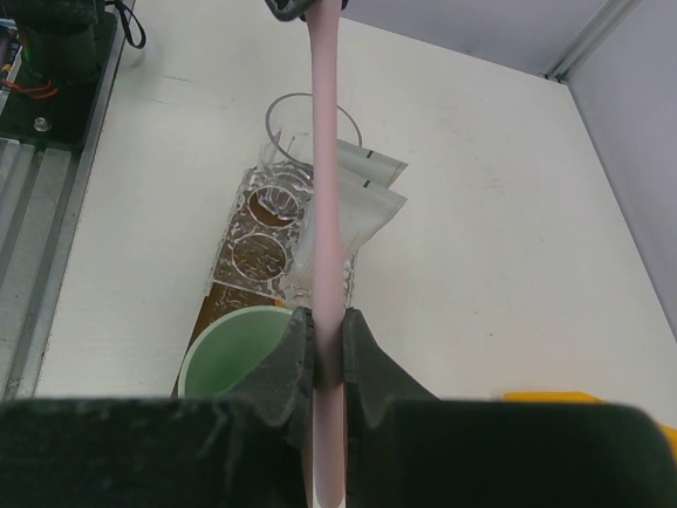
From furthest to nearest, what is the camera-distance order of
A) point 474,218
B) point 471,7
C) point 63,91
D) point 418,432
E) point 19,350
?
1. point 471,7
2. point 474,218
3. point 63,91
4. point 19,350
5. point 418,432

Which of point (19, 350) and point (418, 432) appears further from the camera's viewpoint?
point (19, 350)

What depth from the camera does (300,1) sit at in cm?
9.2

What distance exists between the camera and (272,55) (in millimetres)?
584

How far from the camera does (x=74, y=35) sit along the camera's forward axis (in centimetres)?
41.1

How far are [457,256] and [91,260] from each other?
0.372 m

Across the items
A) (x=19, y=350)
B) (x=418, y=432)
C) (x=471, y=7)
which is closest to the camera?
(x=418, y=432)

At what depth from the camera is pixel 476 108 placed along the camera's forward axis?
68.2cm

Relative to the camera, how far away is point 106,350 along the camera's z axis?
13.71 inches

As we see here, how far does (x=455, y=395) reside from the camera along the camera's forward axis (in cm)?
43.4

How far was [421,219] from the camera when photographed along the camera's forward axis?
0.531 m

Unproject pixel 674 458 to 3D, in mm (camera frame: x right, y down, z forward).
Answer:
(24, 15, 32)

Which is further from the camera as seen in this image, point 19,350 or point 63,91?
point 63,91

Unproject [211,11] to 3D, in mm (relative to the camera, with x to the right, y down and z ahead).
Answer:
(-163, -312, 587)

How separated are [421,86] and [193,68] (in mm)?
317

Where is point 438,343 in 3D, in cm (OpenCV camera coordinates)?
(10.0, 9.0, 45.6)

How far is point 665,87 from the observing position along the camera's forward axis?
0.673m

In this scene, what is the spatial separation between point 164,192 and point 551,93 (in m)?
0.673

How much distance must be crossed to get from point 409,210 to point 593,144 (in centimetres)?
43.3

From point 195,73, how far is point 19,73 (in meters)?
0.170

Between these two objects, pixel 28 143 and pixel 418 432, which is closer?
pixel 418 432

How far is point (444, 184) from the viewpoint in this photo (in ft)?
1.887

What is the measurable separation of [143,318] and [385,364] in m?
0.323
